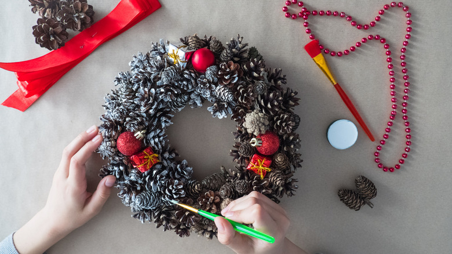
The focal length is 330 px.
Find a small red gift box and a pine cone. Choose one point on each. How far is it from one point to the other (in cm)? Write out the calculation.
Small red gift box: pixel (144, 159), depth: about 48.6 cm
Pine cone: pixel (50, 33), depth: about 52.2 cm
Gap across the image: about 25.3 cm
Depth gap = 52.2 - 48.6 = 3.6 cm
Distance = sqrt(gap across the image^2 + depth gap^2) = sqrt(25.3^2 + 3.6^2) = 25.6 cm
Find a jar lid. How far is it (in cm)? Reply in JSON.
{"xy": [342, 134], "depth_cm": 54.6}
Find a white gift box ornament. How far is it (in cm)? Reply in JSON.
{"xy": [179, 53], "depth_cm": 48.6}
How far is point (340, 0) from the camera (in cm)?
55.0
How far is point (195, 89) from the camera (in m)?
0.496
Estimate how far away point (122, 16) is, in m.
0.538
